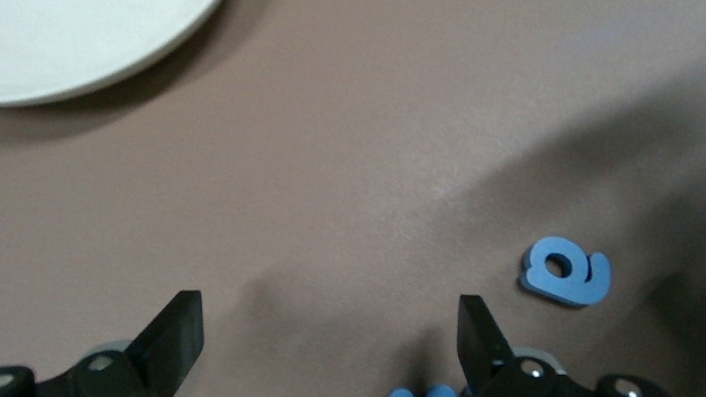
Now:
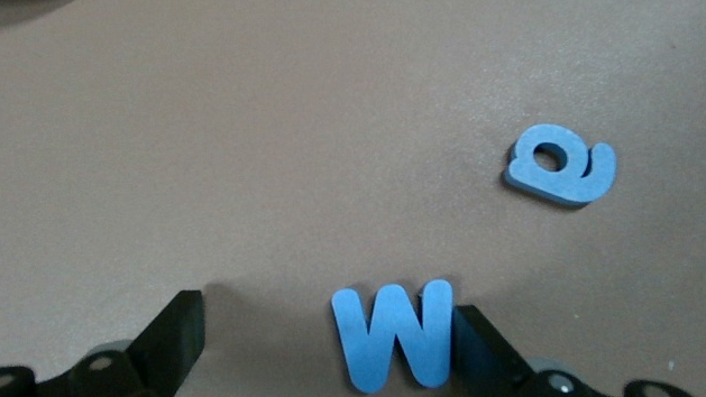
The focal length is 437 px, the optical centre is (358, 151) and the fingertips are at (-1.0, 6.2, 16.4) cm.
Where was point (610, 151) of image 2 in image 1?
[604, 260]
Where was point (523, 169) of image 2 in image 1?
[538, 276]
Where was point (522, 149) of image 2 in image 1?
[535, 259]
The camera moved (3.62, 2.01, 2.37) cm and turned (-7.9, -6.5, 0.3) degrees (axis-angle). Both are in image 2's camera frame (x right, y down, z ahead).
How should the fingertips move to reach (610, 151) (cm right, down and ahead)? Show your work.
Match in image 1: (604, 260)
Lens distortion: small
With the camera's turn undone = (604, 260) rotated by (7.9, 6.5, -0.3) degrees = (667, 202)
Parallax in x = 667 - 610 = 57 px
Pixels from centre = 667 - 358 = 309 px
Depth = (focal length · move right - pixels from centre · move ahead) / parallax = (437 · 3.62 - 309 · 2.37) / 57 = (1581.94 - 732.33) / 57 = 849.61 / 57 = 14.9 cm
Right of the camera = (x - centre x) · depth / focal length = (610 - 358) · 14.9 / 437 = 8.6 cm
Down from the camera = (y - centre y) · depth / focal length = (151 - 151) · 14.9 / 437 = 0.0 cm
From the fingertips = (right, down, depth) - fingertips = (8.6, 0.0, 14.9) - (-1.0, 6.2, 16.4) = (9.6, -6.2, -1.5) cm
If I closed now, would that point be between the fingertips? no
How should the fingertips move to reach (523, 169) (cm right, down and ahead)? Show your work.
Match in image 1: (538, 276)
Lens distortion: small
With the camera's turn undone = (538, 276) rotated by (7.9, 6.5, -0.3) degrees = (593, 217)
Parallax in x = 593 - 523 = 70 px
Pixels from centre = 593 - 358 = 235 px
Depth = (focal length · move right - pixels from centre · move ahead) / parallax = (437 · 3.62 - 235 · 2.37) / 70 = (1581.94 - 556.95) / 70 = 1024.99 / 70 = 14.6 cm
Right of the camera = (x - centre x) · depth / focal length = (523 - 358) · 14.6 / 437 = 5.5 cm
Down from the camera = (y - centre y) · depth / focal length = (169 - 151) · 14.6 / 437 = 0.6 cm
From the fingertips = (right, down, depth) - fingertips = (5.5, 0.6, 14.6) - (-1.0, 6.2, 16.4) = (6.5, -5.6, -1.8) cm
If I closed now, would that point be between the fingertips? no
